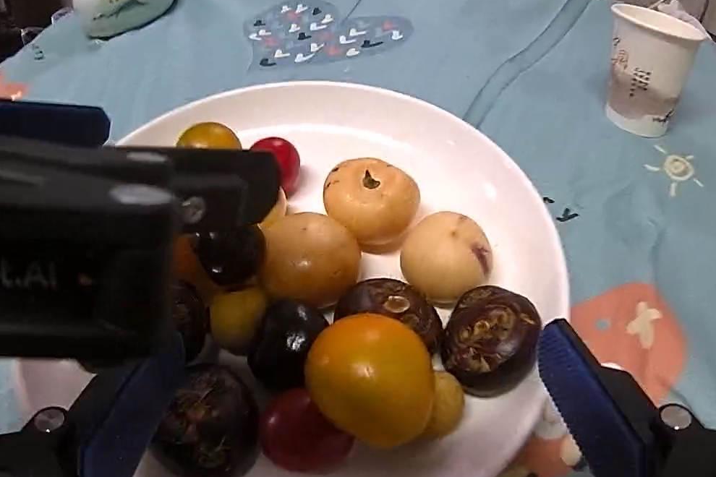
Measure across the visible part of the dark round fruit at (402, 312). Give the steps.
Physical size ≈ 3.9 cm
Endpoints: (347, 292), (442, 326)
Apparent size = √((442 - 347)² + (326 - 292)²) = 101 px
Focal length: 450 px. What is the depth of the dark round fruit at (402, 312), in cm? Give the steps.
Depth = focal length × physical size / apparent size = 450 × 3.9 / 101 = 17.4 cm
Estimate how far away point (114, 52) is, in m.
0.40
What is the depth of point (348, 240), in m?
0.18
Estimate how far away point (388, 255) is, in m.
0.21
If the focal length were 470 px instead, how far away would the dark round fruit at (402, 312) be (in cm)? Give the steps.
Depth = focal length × physical size / apparent size = 470 × 3.9 / 101 = 18.1 cm
